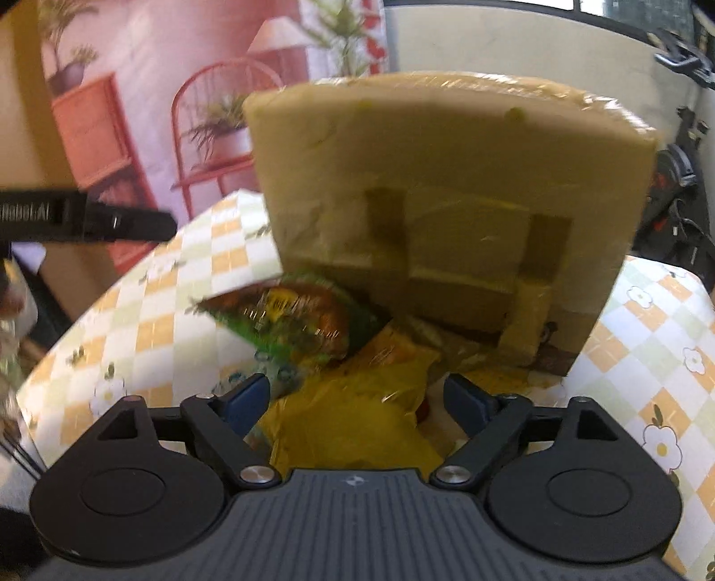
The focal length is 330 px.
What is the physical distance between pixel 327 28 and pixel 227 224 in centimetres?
93.9

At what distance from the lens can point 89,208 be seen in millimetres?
113

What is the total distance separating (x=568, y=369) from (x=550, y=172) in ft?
0.59

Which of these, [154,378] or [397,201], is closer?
[397,201]

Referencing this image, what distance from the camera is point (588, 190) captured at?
15.2 centimetres

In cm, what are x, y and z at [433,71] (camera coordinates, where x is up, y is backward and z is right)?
(103.5, -125.3, 36.0)

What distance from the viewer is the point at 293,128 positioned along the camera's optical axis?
0.21m

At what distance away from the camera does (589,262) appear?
0.18m

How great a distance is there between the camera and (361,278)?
0.28 meters

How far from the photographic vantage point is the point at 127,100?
26.27 inches

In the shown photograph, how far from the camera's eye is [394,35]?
119.7 cm

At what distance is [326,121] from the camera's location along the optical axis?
19.8 cm

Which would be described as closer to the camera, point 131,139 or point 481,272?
point 481,272

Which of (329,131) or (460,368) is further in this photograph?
(460,368)

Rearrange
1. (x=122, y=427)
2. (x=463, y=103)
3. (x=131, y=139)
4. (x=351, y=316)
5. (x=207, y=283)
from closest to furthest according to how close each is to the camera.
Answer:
(x=122, y=427), (x=463, y=103), (x=351, y=316), (x=207, y=283), (x=131, y=139)

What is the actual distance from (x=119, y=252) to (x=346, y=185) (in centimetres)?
98.2

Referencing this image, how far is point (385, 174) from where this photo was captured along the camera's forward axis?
0.682ft

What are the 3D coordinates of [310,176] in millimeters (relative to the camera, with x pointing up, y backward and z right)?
(89, -236, -33)

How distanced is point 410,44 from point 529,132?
1.52 meters

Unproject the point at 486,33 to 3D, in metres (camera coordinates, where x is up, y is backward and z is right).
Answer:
(1.144, -1.032, 0.572)

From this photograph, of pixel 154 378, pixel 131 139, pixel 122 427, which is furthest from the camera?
pixel 131 139

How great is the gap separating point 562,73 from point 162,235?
1.61 m

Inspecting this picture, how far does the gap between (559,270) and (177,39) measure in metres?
1.09
